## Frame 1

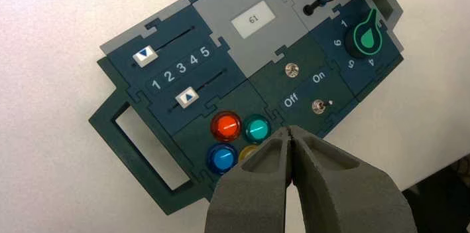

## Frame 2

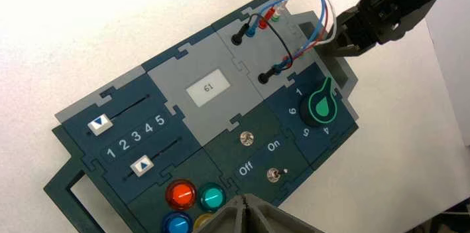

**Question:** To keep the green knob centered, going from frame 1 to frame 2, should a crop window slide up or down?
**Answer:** down

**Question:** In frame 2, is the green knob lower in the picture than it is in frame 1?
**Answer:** yes

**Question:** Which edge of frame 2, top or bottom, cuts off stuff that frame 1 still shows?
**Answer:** bottom

